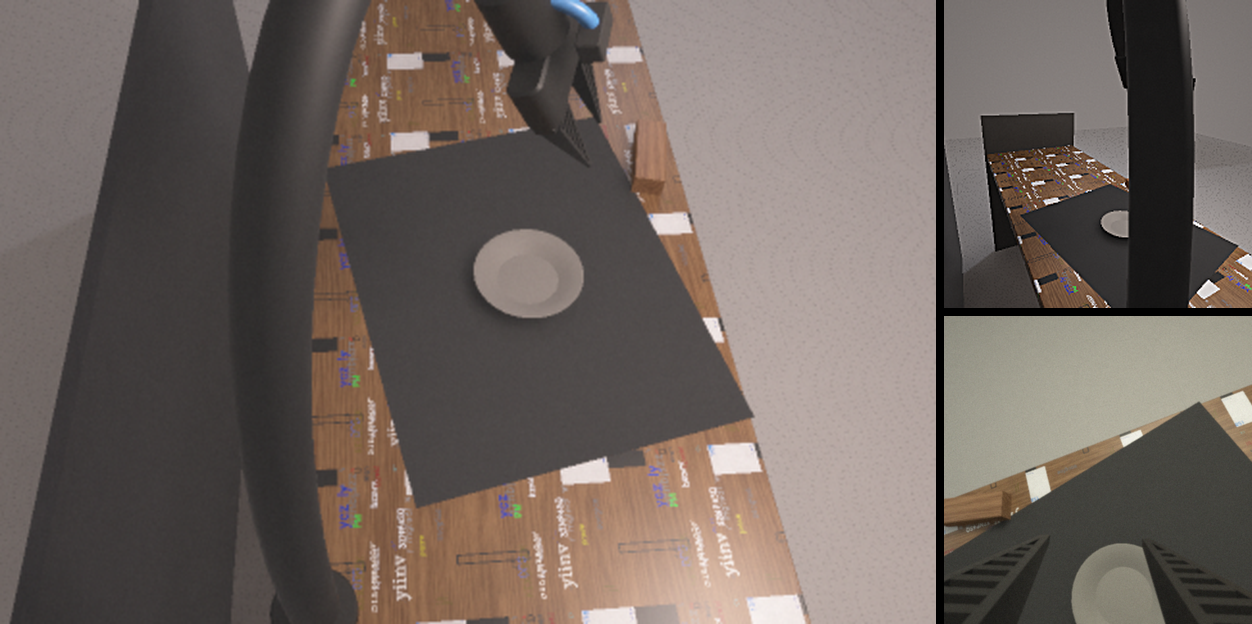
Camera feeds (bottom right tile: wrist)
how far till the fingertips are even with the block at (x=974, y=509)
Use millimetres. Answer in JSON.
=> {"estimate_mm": 318}
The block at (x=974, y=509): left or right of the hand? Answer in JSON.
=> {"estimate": "left"}
